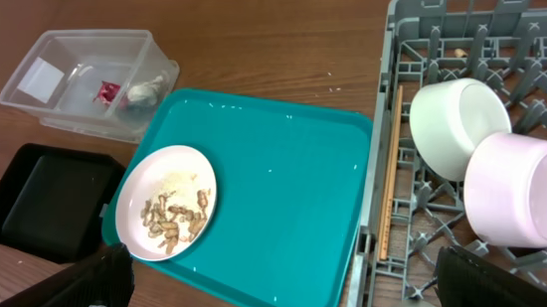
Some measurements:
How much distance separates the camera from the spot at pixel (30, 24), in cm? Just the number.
89.5
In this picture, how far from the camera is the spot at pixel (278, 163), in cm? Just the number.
49.9
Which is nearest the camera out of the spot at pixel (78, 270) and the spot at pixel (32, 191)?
spot at pixel (78, 270)
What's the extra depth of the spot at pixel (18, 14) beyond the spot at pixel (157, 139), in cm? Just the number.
26.0
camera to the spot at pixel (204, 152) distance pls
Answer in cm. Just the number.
55.7
